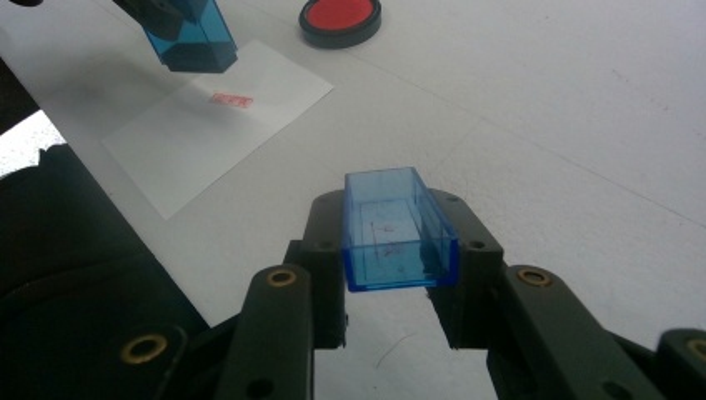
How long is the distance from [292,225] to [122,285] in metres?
0.10

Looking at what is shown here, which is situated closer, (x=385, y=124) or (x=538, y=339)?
(x=538, y=339)

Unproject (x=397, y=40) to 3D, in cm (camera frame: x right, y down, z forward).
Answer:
(3.6, -12.6, 28.7)

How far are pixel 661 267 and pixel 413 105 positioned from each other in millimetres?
161

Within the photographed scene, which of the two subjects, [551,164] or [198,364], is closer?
[198,364]

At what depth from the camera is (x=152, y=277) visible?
0.20 metres

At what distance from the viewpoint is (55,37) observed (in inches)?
14.20

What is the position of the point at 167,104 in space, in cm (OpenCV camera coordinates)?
(-14.5, -7.5, 28.3)

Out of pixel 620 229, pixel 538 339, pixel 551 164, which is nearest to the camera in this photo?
pixel 538 339

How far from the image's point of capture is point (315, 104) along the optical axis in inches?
10.25

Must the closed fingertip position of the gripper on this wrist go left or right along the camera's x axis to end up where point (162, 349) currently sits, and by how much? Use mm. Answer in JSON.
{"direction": "left", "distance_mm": 39}

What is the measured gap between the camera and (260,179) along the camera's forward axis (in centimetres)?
23.0

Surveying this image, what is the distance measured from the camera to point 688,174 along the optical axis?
0.19 m

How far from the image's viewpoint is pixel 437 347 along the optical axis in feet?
0.54

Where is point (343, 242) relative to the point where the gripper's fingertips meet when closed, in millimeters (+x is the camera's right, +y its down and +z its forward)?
(-11, 3, -30)

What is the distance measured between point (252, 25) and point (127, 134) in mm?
145

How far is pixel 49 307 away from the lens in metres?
0.20

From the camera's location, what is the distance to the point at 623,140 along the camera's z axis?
20.9 centimetres

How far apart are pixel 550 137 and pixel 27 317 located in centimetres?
31.7

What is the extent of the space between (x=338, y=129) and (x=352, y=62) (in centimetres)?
6.9

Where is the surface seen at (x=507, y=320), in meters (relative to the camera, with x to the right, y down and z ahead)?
(0.029, 0.023, 0.069)

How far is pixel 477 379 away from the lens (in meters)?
0.15

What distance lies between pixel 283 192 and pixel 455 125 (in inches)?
4.59

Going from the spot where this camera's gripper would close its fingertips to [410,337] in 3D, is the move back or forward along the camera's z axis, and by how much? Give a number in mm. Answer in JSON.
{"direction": "forward", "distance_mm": 55}

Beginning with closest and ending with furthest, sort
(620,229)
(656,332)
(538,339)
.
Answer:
(538,339) < (656,332) < (620,229)

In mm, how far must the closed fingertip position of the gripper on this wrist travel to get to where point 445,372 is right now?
88

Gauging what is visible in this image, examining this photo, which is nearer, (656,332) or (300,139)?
(656,332)
